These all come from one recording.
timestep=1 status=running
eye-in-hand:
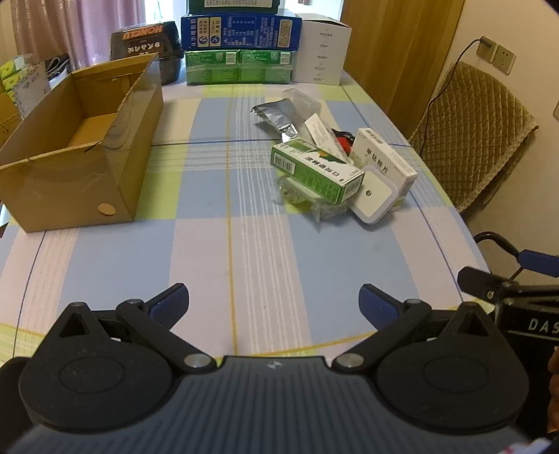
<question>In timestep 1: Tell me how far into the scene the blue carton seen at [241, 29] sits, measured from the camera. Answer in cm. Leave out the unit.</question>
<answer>47.5</answer>
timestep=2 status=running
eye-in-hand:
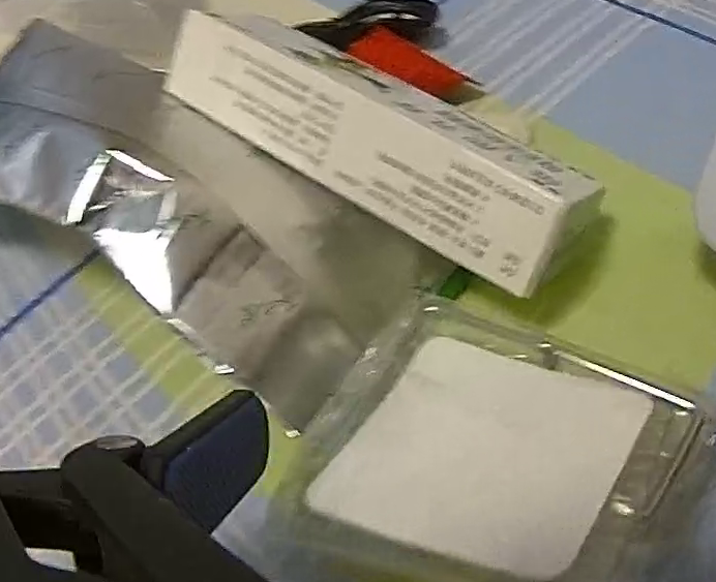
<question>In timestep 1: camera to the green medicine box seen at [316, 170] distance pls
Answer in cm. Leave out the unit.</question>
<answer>30.4</answer>
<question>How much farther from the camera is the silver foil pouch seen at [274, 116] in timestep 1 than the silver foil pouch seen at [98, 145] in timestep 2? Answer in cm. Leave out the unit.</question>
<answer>20.4</answer>
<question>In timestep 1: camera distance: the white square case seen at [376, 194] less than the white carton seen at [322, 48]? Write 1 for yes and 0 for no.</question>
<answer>1</answer>
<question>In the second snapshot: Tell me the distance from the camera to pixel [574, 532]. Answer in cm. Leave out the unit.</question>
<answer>12.5</answer>
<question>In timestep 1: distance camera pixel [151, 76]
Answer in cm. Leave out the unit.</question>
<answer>37.7</answer>
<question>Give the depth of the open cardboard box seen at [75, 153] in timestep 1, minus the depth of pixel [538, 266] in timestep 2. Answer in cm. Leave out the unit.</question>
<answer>3.2</answer>
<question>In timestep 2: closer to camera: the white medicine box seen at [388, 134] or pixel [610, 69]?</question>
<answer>white medicine box seen at [388, 134]</answer>
